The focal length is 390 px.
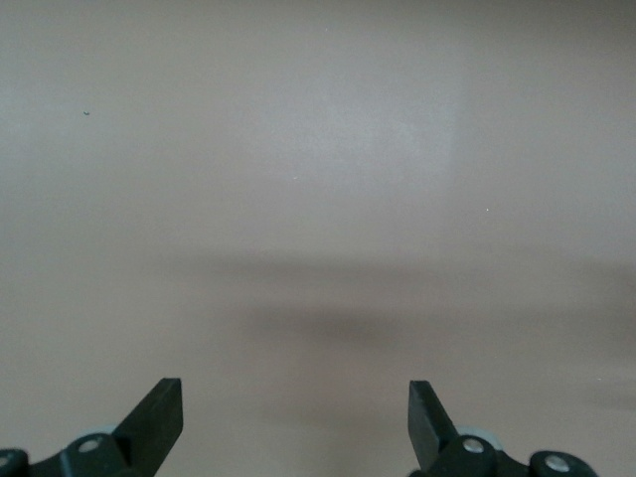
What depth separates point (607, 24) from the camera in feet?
1.620

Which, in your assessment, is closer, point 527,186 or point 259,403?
point 527,186

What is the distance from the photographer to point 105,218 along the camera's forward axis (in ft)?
1.831

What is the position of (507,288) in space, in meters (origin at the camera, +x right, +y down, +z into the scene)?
(0.268, 0.066, 0.552)

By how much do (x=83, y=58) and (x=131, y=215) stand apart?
222 millimetres

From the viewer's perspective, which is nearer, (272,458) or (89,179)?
(89,179)

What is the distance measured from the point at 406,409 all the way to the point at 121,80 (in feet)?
2.066

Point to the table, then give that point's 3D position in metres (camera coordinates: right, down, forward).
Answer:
(295, 417), at (-0.039, 0.271, 0.594)

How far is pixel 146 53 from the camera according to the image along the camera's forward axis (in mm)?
521

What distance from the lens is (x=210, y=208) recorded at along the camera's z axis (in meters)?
0.550

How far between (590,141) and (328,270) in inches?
15.69

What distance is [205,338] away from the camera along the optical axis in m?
0.580

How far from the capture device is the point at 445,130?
1.712ft

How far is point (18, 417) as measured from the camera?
0.611 meters

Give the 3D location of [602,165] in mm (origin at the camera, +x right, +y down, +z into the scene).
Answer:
(384, -106, 521)

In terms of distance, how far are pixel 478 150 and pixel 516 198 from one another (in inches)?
3.37

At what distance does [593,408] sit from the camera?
0.574 metres

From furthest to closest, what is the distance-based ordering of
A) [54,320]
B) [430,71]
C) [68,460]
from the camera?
[54,320], [430,71], [68,460]
